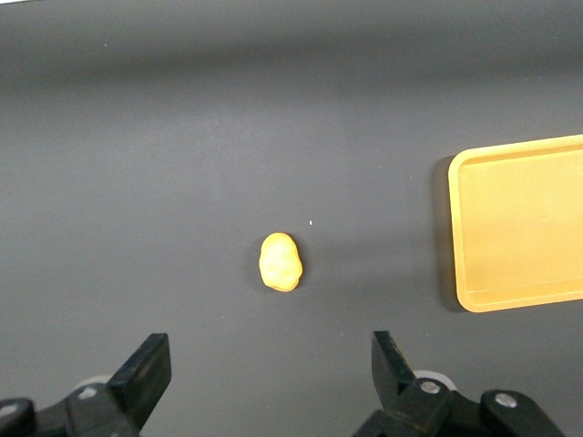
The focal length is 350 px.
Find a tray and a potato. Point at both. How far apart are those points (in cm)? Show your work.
Tray: pixel (524, 228), depth ~ 57.8 cm
Potato: pixel (280, 262), depth ~ 54.0 cm
Gap across the image ~ 40.5 cm
Depth gap = 57.8 - 54.0 = 3.8 cm
Straight-line distance = sqrt(gap across the image**2 + depth gap**2) = sqrt(40.5**2 + 3.8**2) = 40.7 cm
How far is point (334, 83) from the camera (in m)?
0.553
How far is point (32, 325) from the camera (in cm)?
59.5
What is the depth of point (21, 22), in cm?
53.7
